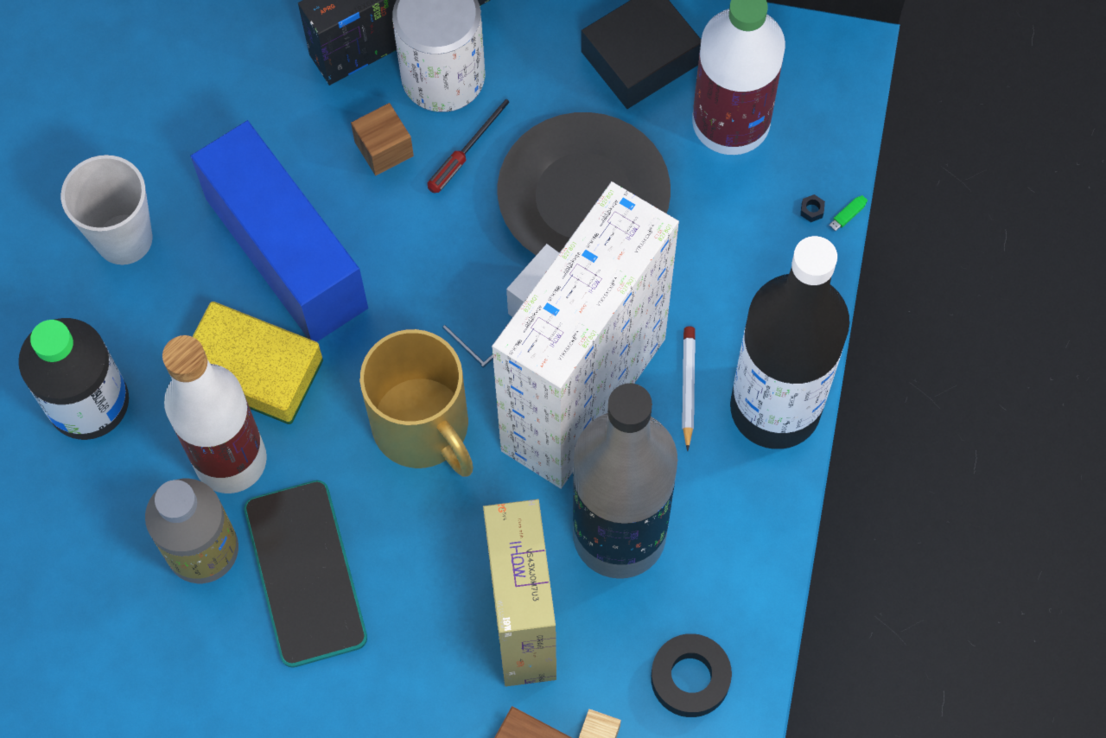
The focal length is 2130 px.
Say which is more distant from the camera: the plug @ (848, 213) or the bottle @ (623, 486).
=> the plug
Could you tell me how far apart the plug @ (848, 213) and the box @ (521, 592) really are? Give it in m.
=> 0.50 meters
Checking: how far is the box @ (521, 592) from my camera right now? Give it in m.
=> 1.53 meters
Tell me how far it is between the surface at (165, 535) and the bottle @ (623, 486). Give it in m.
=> 0.36 meters
